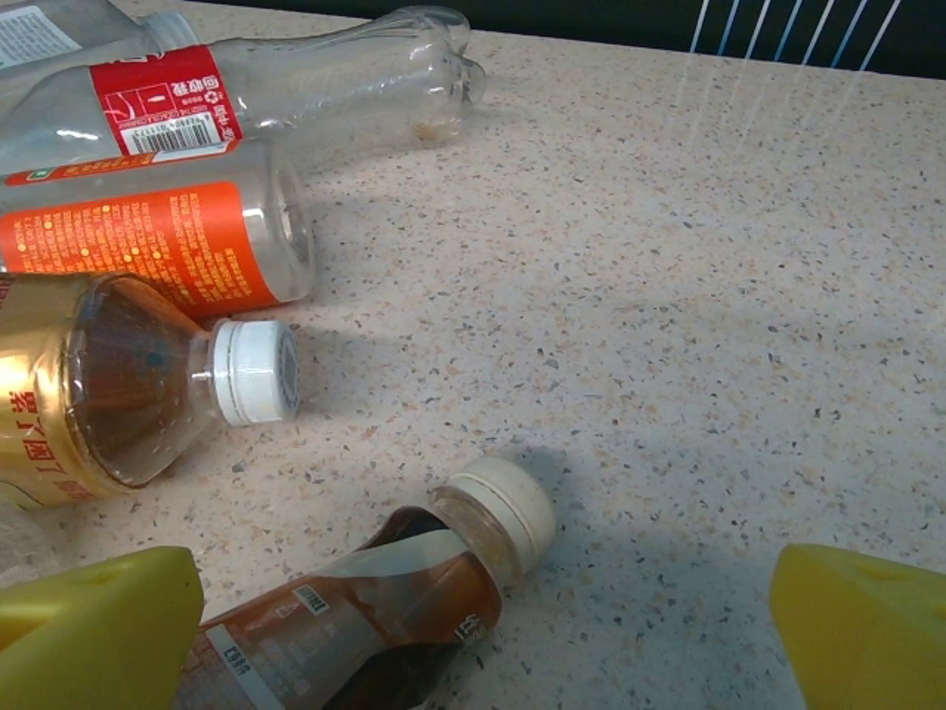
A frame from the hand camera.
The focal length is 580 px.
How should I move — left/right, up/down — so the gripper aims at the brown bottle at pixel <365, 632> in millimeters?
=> 24 left / 29 down
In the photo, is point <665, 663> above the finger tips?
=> no
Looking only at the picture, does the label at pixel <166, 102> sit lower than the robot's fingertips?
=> no
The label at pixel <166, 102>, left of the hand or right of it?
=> left
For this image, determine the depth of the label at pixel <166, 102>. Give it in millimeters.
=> 223
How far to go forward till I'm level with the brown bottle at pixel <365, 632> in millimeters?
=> 13
